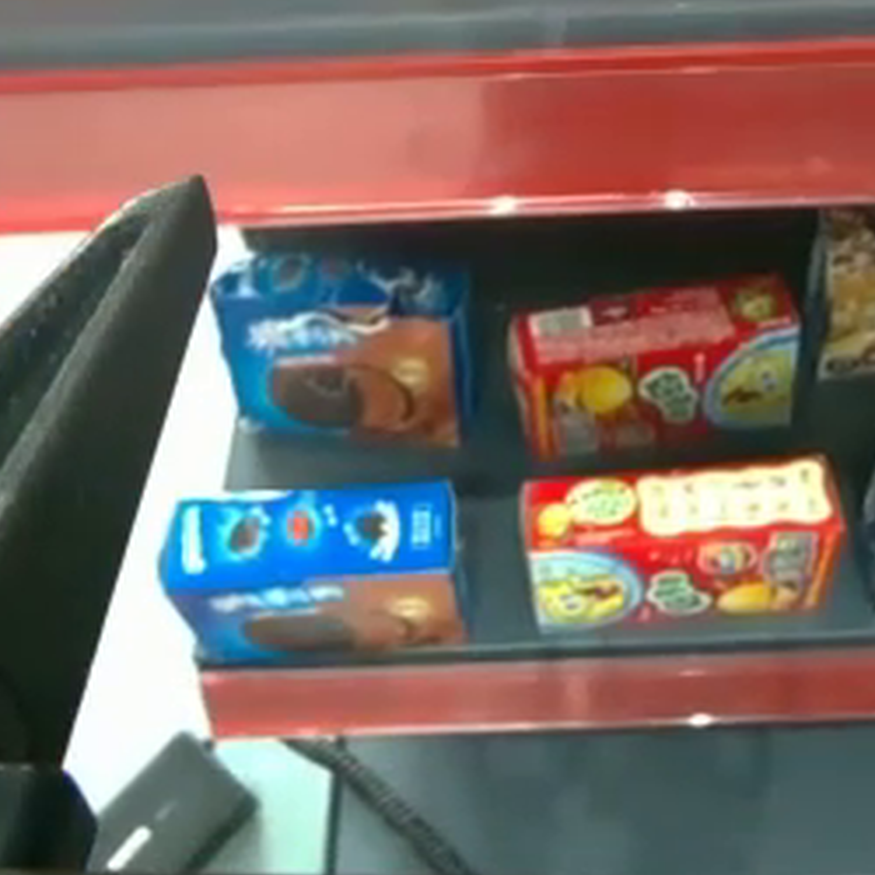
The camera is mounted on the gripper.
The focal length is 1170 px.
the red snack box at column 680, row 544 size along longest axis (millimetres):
142
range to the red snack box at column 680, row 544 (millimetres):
533
